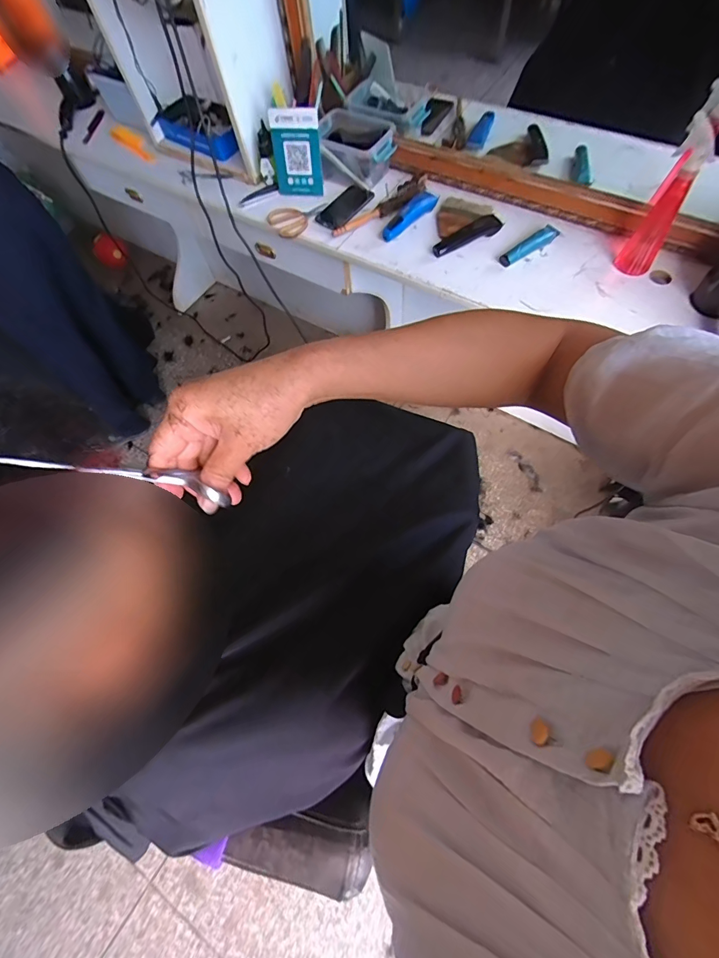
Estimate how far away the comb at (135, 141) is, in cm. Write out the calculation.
Edges: (110, 128), (154, 159)
Physical size: about 16.3 cm
Apparent size = sqrt((154 - 110)^2 + (159 - 128)^2) = 54 px
Focal length: about 400 px
Distance = focal length * physical size / apparent size = 400 * 16.3 / 54 = 120.7 cm
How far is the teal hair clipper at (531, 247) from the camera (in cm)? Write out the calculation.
Edges: (502, 265), (556, 229)
Physical size: about 14.9 cm
Apparent size = sqrt((556 - 502)^2 + (265 - 229)^2) = 65 px
Distance = focal length * physical size / apparent size = 400 * 14.9 / 65 = 91.7 cm
